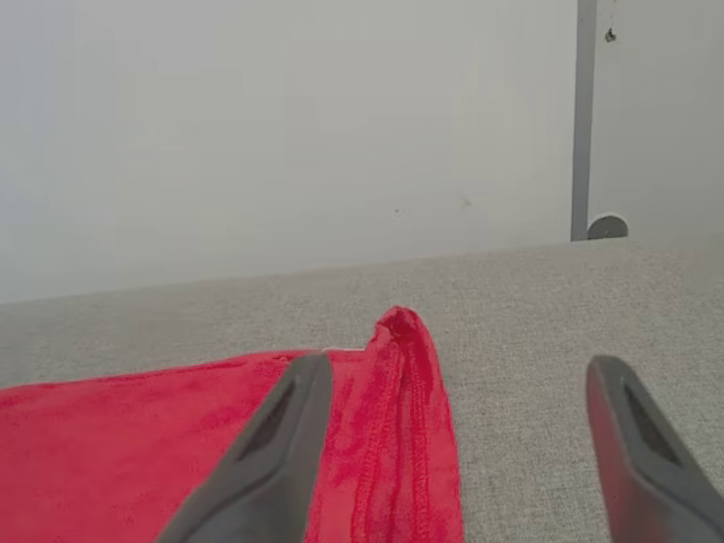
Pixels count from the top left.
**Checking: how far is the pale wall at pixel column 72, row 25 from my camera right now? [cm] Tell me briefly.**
The camera is 52.8 cm from the pale wall at pixel column 72, row 25.

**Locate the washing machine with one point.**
I can't find the washing machine in this picture.

